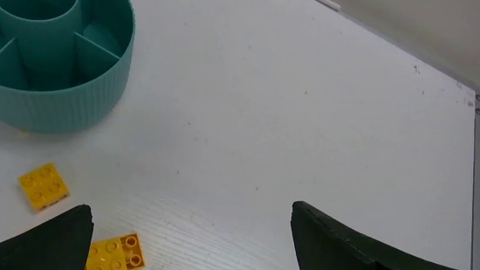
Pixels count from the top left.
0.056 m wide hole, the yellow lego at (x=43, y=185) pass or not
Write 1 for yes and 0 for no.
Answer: 1
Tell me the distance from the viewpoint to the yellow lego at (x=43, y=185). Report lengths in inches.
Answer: Close to 11.7 in.
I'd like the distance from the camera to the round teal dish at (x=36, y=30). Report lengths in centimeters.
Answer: Looks like 24.5 cm.
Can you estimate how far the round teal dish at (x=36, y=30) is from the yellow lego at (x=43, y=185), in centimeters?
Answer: 12.7 cm or so.
